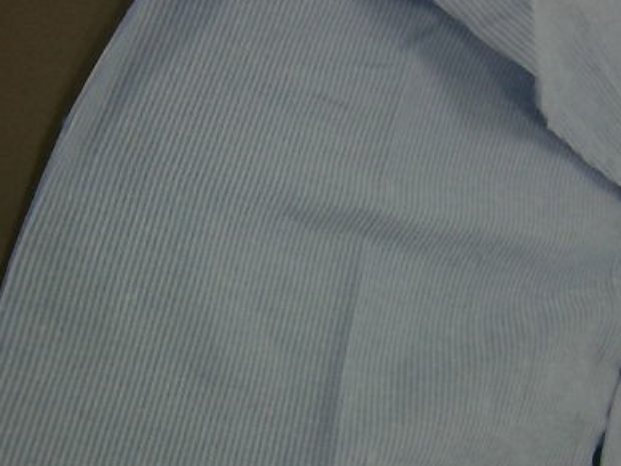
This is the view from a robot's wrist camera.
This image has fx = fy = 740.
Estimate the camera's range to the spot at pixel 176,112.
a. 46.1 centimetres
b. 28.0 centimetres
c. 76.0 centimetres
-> b
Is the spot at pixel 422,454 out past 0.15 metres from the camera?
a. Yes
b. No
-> a
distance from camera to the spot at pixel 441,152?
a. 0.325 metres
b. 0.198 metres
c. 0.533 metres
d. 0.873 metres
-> a
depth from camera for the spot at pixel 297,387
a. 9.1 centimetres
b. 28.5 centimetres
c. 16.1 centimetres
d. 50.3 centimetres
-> b
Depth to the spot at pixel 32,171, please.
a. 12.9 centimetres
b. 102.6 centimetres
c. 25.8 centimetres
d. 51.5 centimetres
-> c
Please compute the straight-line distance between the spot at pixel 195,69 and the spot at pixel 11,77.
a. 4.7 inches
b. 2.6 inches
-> b
